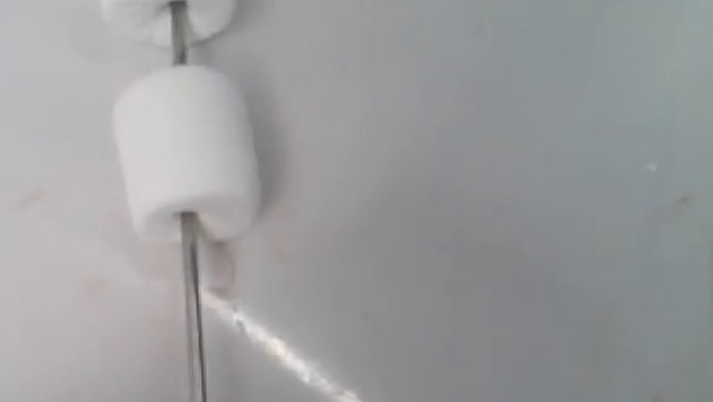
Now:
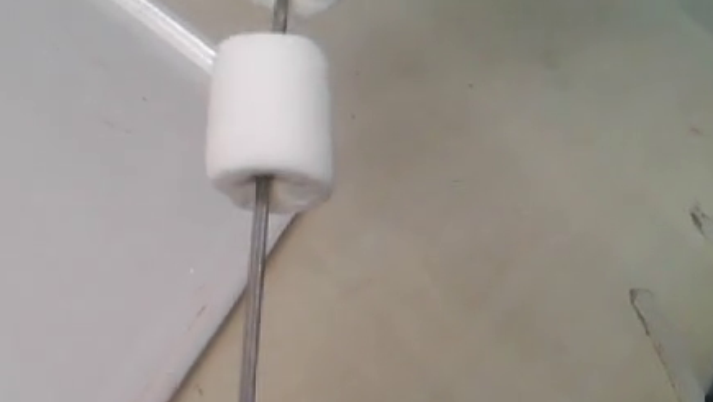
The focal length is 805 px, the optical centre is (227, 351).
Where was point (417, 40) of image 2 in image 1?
out of view
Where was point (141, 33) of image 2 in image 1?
out of view
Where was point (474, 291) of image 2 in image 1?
out of view
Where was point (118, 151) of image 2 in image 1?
out of view
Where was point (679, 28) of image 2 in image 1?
out of view
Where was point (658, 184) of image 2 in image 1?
out of view
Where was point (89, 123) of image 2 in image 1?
out of view
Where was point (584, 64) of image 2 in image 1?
out of view
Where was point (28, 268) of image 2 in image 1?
[428, 233]
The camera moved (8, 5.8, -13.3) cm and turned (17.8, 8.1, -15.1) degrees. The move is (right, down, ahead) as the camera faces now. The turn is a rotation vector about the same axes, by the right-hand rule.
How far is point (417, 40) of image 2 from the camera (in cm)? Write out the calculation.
Match in image 1: out of view, so can't triangulate
Depth by eye ≈ 42.9 cm
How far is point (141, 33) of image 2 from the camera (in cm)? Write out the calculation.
Match in image 1: out of view, so can't triangulate
Depth by eye ≈ 34.4 cm
